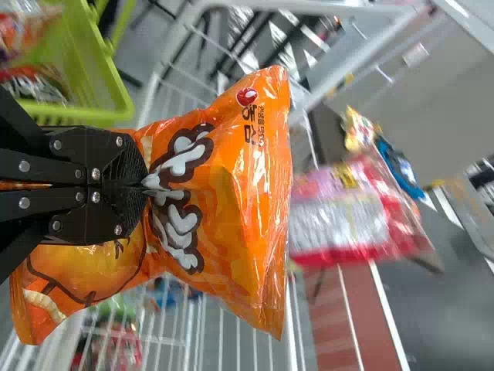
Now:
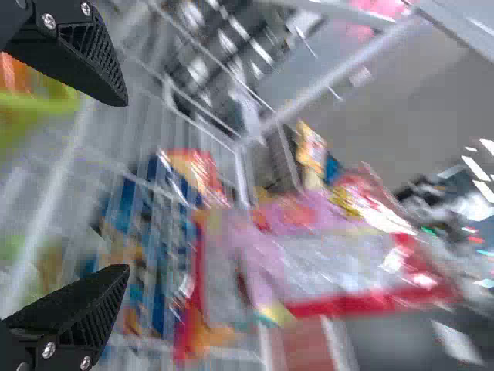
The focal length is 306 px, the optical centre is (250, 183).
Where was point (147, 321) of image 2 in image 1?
hidden
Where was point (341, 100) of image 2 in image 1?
[391, 81]
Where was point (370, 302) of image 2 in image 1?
[357, 253]
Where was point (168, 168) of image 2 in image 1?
hidden
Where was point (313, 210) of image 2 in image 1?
[318, 183]
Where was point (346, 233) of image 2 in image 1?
[342, 200]
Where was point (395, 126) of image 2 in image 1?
[457, 104]
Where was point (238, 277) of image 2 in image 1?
hidden
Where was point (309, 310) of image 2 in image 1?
[308, 259]
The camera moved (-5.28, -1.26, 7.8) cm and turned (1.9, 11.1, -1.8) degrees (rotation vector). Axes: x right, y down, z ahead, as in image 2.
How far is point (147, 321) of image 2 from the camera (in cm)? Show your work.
Same point in image 1: hidden, so can't triangulate
Estimated depth ~ 35.7 cm
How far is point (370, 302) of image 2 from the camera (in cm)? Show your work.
Same point in image 1: (357, 253)
Lens distortion: small
Corrected for the turn = (357, 253) rotated by (-1.9, -11.1, 1.8) degrees = (292, 263)
Parallax in x = 292 - 370 = -78 px
Pixels from centre = 292 - 250 = 42 px
Depth = (focal length * move right - pixels from centre * move ahead) / parallax = (306 * (-5.28) - 42 * 7.8) / (-78) = (-1615.68 - 327.6) / (-78) = -1943.28 / (-78) = 24.9 cm
